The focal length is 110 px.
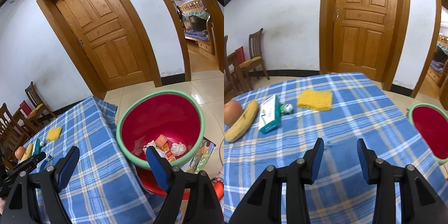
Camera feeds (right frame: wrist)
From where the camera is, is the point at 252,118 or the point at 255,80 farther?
the point at 255,80

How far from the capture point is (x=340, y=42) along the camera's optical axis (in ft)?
4.080

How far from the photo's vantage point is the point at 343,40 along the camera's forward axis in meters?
1.210

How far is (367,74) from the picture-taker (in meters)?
1.452

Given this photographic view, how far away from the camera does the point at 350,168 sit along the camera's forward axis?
15.0 centimetres

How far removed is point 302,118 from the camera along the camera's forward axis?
22.0cm

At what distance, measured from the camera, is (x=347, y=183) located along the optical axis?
132 millimetres

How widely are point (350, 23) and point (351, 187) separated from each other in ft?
5.082

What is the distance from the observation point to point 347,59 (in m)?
1.396

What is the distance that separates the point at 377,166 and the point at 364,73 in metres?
1.563

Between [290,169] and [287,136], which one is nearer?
[290,169]

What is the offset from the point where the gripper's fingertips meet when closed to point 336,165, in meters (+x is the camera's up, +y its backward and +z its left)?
(-0.048, -0.023, 0.008)

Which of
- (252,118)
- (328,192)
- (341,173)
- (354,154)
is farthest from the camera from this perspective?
(252,118)

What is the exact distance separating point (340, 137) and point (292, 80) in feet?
0.879

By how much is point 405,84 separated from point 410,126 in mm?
1278

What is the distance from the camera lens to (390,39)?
0.994 m

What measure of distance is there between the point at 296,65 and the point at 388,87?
1344mm

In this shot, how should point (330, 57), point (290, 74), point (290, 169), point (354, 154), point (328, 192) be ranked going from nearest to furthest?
point (290, 169)
point (328, 192)
point (354, 154)
point (330, 57)
point (290, 74)

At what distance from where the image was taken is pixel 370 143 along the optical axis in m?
0.182

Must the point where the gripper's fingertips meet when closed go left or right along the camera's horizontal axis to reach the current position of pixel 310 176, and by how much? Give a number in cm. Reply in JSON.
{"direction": "left", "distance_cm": 2.6}

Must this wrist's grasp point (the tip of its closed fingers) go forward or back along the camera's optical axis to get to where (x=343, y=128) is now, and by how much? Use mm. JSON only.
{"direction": "forward", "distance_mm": 76}

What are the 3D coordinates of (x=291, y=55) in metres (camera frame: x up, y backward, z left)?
(0.819, -1.271, 0.656)

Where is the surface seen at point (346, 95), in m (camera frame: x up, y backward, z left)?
(0.043, -0.282, -0.029)

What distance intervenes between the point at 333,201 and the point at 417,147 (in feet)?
0.639

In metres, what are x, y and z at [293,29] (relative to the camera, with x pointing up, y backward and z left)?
(1.070, -0.985, 0.575)

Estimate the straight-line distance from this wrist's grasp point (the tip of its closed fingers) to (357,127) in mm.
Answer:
85
